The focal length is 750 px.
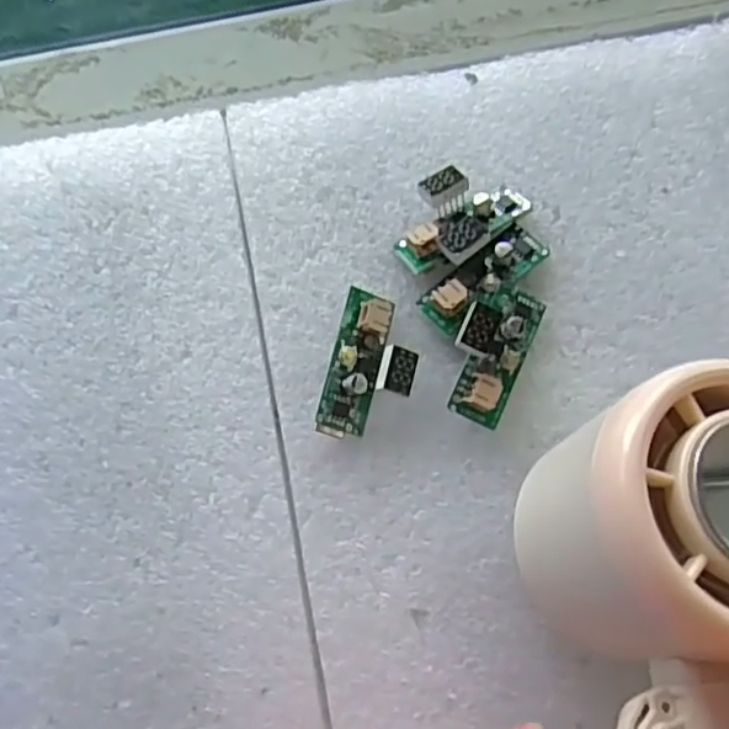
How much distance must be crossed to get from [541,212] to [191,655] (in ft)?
0.499

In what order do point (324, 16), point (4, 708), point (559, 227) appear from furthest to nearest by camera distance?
point (324, 16), point (559, 227), point (4, 708)

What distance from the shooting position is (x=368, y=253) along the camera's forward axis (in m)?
0.213

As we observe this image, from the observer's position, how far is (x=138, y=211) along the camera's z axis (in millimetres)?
217

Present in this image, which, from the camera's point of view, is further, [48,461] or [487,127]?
[487,127]

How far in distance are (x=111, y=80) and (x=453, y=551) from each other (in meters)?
0.202

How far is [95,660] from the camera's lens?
0.186 m

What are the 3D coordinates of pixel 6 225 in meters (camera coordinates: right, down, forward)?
(-0.103, -0.040, 0.216)

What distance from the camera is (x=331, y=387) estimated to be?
0.195m

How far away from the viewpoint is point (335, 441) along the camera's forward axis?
19.9 centimetres

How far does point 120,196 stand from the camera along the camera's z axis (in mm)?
218

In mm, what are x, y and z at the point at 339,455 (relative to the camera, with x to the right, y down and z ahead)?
(-7, 24, 198)

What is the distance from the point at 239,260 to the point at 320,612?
0.097 metres

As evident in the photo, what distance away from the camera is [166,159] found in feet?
0.721

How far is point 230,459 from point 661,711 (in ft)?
0.375

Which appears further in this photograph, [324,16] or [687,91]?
[324,16]

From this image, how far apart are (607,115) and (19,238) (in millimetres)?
176

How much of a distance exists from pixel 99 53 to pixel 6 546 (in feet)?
0.582

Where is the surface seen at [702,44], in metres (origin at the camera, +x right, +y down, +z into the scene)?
(0.105, -0.099, 0.233)

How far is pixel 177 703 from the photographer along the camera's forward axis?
7.22 inches

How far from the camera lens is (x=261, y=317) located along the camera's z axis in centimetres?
20.7

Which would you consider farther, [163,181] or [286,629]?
[163,181]

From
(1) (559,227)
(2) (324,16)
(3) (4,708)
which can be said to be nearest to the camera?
(3) (4,708)
